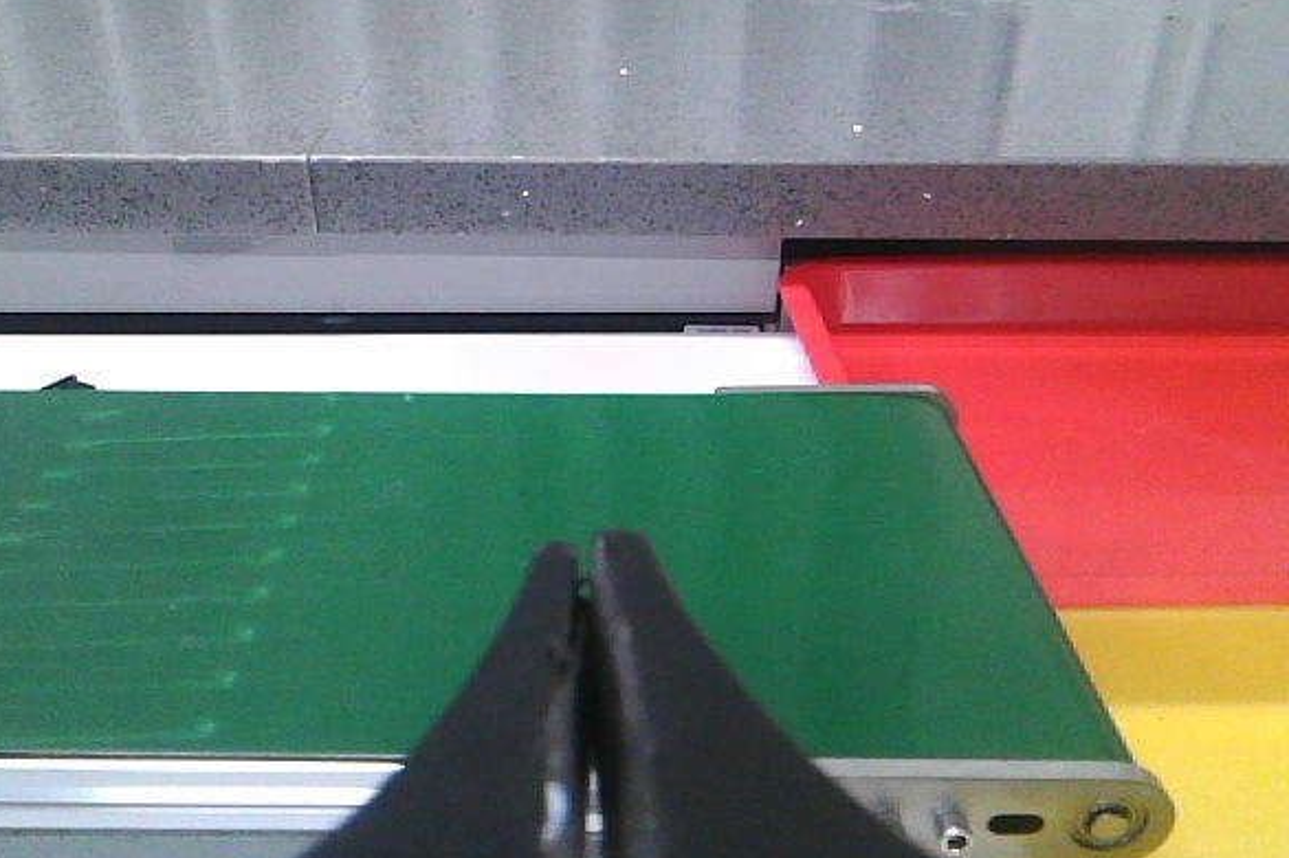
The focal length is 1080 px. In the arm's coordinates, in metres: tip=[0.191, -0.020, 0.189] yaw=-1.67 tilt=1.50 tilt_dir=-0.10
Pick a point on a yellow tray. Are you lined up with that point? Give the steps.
Yellow tray: at (1193, 680)
Spot straight below the gripper: below the picture
Error right in the picture: about 0.185 m
Error up in the picture: about 0.165 m
Picture right, in the arm's axes = (cos(yaw), sin(yaw)) = (cos(-1.67), sin(-1.67)) = (-0.099, -0.995)
Picture up, in the arm's axes = (-sin(yaw), cos(yaw)) = (0.995, -0.099)
Move = error right * picture right + error up * picture up = 0.185 * (-0.099, -0.995) + 0.165 * (0.995, -0.099) = (0.146, -0.200) m
Goal = tip + move = (0.191, -0.020) + (0.146, -0.200) = (0.337, -0.220) m
Distance to move = sqrt(0.146^2 + (-0.200)^2) = 0.248 m
Lined up (within 0.02 m)? 0.248 >= 0.02, so no
